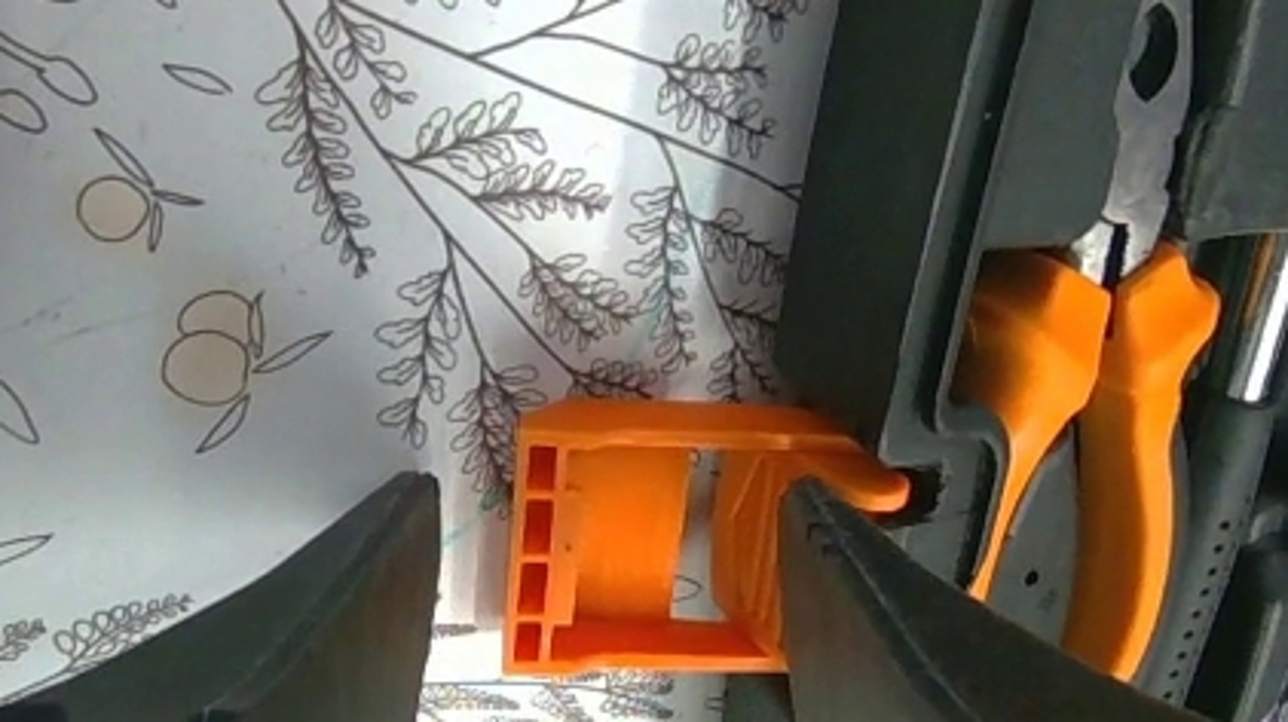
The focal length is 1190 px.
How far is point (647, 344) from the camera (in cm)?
15.9
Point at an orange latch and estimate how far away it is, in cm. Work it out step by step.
Location: (625, 576)
Edges: (704, 671), (714, 405)
Size in pixels = √((714 - 704)² + (671 - 405)²) = 266 px
True size ≈ 3.6 cm
Distance = focal length · true size / size in pixels = 1190 · 3.6 / 266 = 16.1 cm
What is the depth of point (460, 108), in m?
0.135
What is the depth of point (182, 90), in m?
0.120
